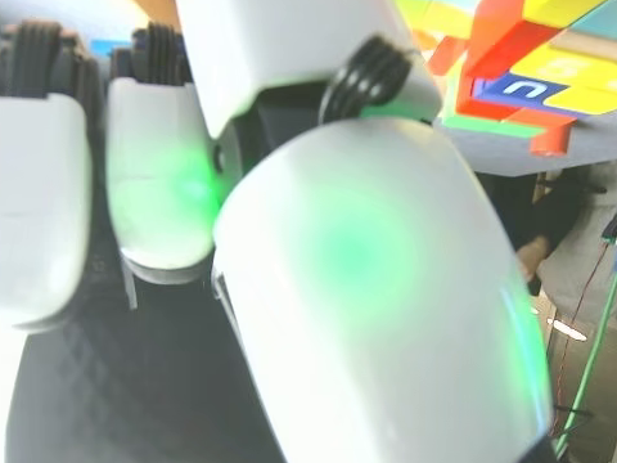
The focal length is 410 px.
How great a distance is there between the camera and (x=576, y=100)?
0.604 feet

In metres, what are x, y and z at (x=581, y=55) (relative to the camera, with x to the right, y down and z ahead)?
(0.096, -0.062, 0.140)

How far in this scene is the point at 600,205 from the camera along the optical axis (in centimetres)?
101.7

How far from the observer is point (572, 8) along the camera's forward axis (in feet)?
0.37

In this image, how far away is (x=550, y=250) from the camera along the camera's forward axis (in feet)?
3.47

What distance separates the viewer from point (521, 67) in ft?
0.53

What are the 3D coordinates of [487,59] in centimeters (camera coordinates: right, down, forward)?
(7.1, -6.8, 16.4)

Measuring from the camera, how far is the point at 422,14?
19.6 cm

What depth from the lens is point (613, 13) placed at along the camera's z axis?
111mm

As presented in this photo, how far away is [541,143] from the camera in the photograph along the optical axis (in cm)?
32.9

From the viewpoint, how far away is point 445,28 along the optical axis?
0.21 meters
